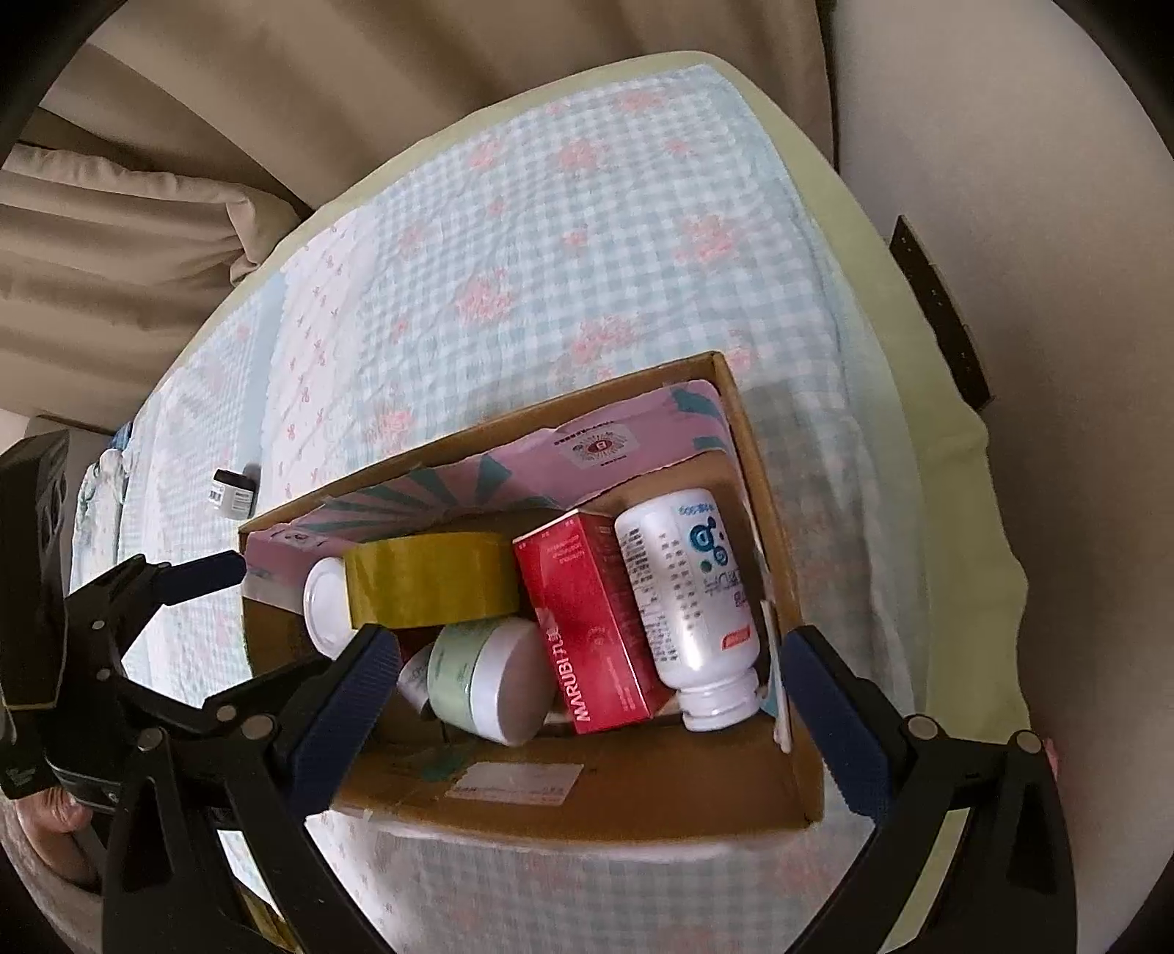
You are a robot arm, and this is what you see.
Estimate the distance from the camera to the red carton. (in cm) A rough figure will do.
21 centimeters
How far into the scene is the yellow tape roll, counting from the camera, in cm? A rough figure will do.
20 centimeters
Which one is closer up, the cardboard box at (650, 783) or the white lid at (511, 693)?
the cardboard box
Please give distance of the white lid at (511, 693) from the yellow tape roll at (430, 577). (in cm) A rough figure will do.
7 centimeters
